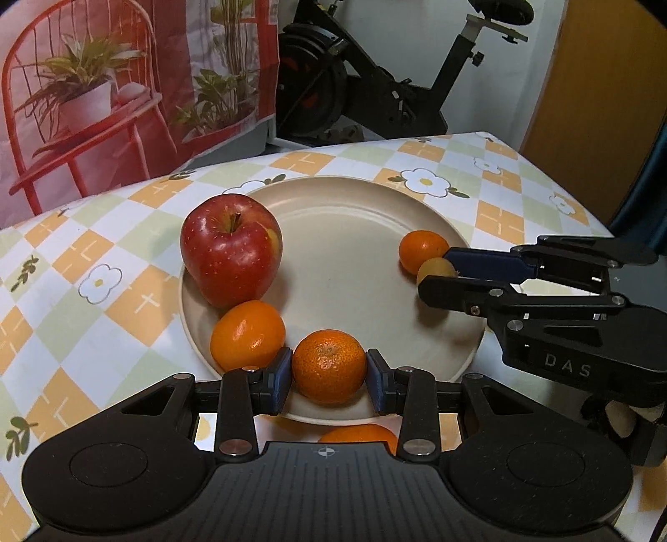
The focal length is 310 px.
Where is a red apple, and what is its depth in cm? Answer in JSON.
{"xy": [231, 249], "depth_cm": 15.7}
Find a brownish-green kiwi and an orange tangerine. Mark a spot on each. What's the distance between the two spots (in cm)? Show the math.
Brownish-green kiwi: pixel (435, 269), depth: about 18.0 cm
Orange tangerine: pixel (328, 366), depth: about 14.2 cm
Difference in the image plane: about 8.0 cm
Depth difference = 18.0 - 14.2 = 3.8 cm
Straight-line distance = sqrt(difference in the image plane^2 + depth difference^2) = sqrt(8.0^2 + 3.8^2) = 8.9 cm
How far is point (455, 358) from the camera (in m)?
0.163
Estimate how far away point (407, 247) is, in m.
0.206
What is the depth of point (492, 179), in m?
0.332
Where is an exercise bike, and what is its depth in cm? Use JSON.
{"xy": [375, 96], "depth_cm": 98.8}
